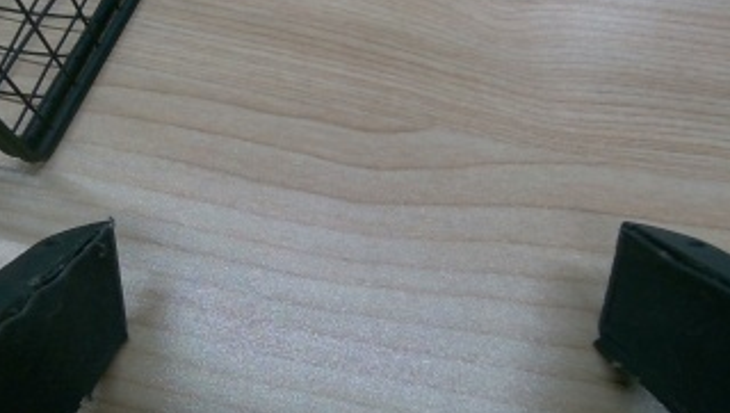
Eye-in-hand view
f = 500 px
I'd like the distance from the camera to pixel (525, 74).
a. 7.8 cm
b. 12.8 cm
b.

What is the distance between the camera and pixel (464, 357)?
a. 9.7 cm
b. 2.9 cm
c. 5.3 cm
a.

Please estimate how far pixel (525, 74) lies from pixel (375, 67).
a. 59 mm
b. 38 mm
b.

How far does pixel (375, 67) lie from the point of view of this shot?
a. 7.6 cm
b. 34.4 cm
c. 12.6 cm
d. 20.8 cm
c.

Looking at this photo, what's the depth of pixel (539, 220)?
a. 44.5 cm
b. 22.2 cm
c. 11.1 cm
c.

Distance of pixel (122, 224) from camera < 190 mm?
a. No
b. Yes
b.

